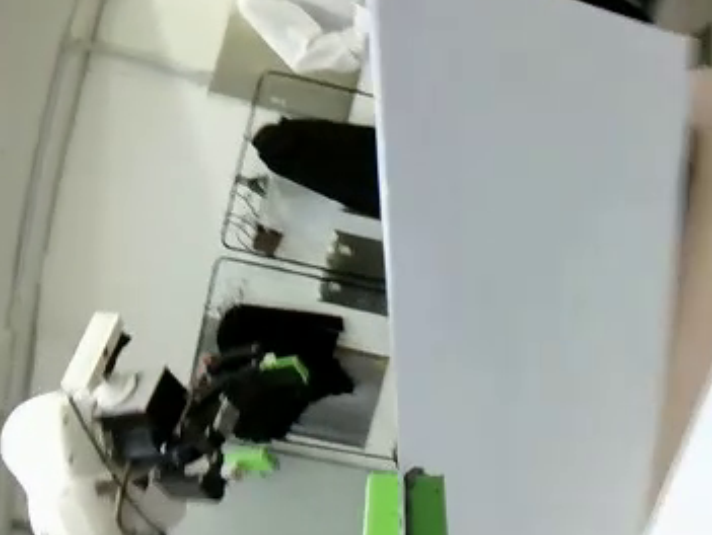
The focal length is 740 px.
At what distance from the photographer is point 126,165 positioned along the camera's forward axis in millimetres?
4427

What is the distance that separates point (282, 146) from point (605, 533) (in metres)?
4.01

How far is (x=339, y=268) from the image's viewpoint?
446.8 cm

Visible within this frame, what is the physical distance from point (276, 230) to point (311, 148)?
61.1 cm

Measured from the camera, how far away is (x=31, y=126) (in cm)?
386.5

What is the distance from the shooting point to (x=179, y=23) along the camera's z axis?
4314 mm

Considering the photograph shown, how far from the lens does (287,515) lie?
4.74m

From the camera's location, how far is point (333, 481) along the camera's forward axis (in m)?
4.73

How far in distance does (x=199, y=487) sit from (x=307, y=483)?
4.38m

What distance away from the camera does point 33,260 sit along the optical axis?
4293mm

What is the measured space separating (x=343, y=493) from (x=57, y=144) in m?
2.90

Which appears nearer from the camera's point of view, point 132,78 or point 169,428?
point 169,428

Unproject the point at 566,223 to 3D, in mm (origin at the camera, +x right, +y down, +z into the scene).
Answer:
(51, -11, 174)

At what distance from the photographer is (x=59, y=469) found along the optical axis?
60.2 centimetres

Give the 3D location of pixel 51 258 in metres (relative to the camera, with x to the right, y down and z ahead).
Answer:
(-1.980, -0.072, 4.507)

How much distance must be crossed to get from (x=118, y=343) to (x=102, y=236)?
4131mm

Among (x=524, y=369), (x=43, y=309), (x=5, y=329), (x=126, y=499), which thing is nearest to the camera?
(x=524, y=369)

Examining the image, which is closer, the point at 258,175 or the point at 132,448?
the point at 132,448

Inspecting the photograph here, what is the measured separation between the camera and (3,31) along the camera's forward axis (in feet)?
10.38

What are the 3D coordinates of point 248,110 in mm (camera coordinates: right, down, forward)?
(-660, -957, 4385)

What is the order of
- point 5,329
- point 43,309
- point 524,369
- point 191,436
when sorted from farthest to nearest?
point 43,309 → point 5,329 → point 191,436 → point 524,369

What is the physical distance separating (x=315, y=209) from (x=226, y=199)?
1.823 feet

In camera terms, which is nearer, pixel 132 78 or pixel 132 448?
pixel 132 448
